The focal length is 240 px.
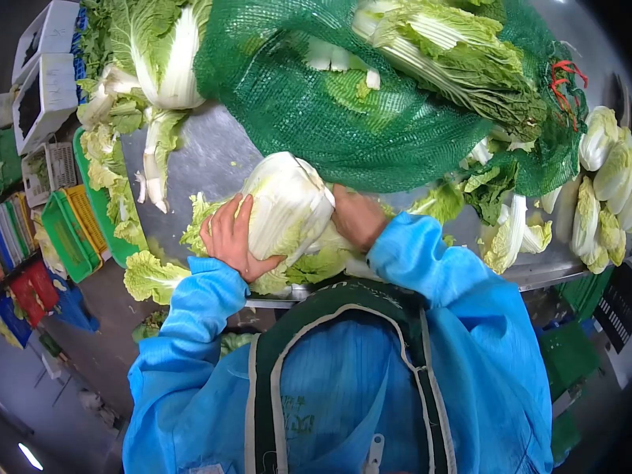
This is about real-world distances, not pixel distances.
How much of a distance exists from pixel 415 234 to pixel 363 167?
116 millimetres

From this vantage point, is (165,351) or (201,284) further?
(201,284)

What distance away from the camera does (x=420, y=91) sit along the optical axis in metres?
0.294

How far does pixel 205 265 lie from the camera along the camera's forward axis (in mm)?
346

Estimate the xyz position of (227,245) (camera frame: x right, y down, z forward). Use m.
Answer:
(-0.132, 0.013, 0.348)

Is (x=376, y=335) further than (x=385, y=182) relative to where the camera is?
No

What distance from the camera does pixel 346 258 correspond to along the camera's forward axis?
0.424m

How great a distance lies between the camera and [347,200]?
35.1 centimetres

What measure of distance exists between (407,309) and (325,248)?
0.204 metres

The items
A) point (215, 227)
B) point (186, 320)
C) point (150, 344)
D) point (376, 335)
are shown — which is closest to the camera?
point (376, 335)

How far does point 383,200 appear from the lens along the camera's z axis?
414 mm

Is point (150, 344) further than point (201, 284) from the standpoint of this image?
No

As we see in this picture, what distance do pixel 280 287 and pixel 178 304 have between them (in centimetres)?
18.7

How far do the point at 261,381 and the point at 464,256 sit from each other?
291 millimetres

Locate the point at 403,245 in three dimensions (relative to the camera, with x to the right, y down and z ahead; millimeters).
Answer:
(114, 11, 300)

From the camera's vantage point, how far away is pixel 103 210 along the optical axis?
623mm

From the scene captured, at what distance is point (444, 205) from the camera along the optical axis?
1.249ft

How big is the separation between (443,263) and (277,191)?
0.248m

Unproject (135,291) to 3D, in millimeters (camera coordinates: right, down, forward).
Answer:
(-401, 124, 424)

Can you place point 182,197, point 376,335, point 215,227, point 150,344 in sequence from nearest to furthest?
point 376,335 < point 150,344 < point 215,227 < point 182,197

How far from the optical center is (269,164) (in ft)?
1.135

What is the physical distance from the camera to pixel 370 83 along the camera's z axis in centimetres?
27.5

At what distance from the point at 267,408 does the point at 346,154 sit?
322 mm
